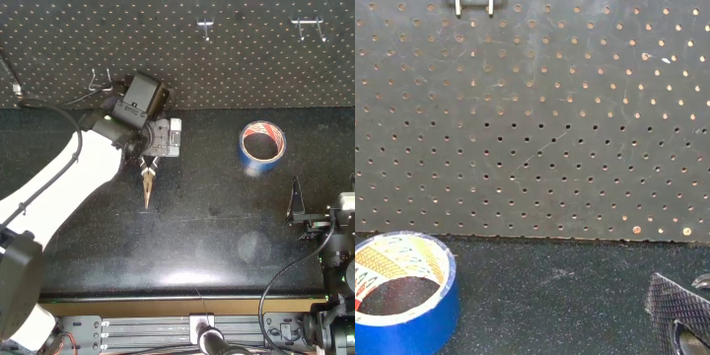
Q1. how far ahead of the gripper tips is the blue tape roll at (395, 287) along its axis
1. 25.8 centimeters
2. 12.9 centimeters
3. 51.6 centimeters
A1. 2

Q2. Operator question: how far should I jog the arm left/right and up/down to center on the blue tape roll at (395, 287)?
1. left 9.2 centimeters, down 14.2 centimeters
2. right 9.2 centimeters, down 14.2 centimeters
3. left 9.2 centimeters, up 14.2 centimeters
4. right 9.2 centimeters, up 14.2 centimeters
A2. 1

